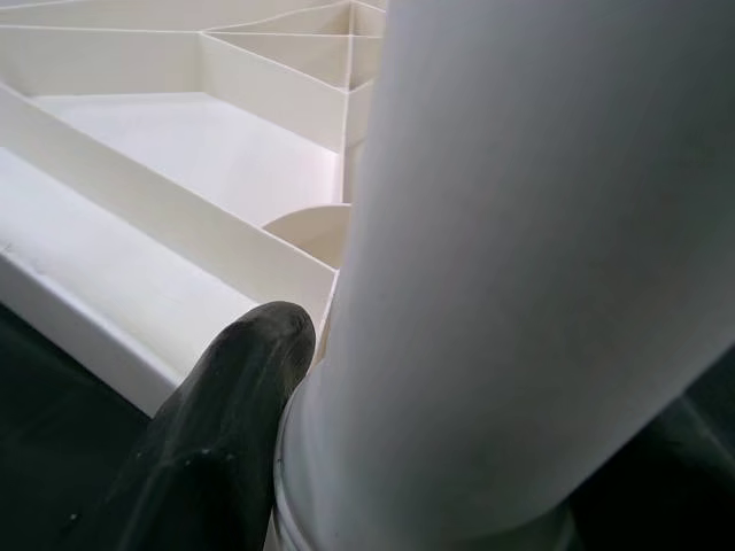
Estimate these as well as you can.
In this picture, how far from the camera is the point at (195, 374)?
About 67mm.
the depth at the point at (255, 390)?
About 63mm.
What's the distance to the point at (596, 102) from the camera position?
About 43mm.
